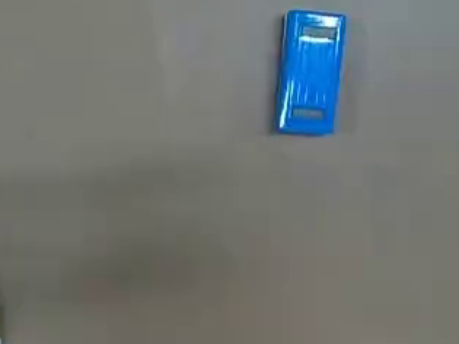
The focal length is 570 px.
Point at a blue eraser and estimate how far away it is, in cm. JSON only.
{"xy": [315, 34], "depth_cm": 50.1}
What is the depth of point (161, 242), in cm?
56.9
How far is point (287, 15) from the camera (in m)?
0.502
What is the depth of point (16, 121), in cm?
54.7
